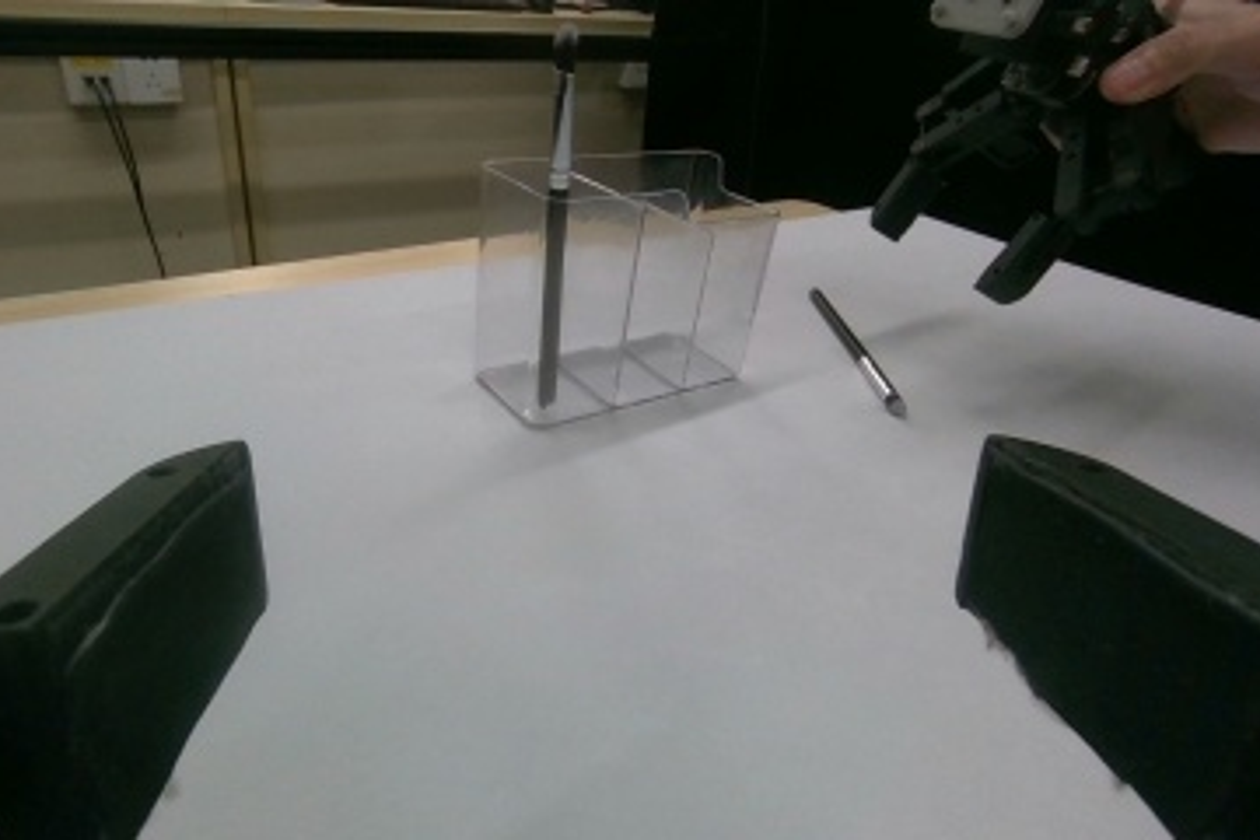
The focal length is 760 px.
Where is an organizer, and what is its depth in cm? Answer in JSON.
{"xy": [666, 236], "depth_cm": 31.1}
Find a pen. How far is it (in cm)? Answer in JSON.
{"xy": [859, 351], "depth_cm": 41.6}
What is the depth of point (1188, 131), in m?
0.334
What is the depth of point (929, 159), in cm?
40.0
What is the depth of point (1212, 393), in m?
0.415
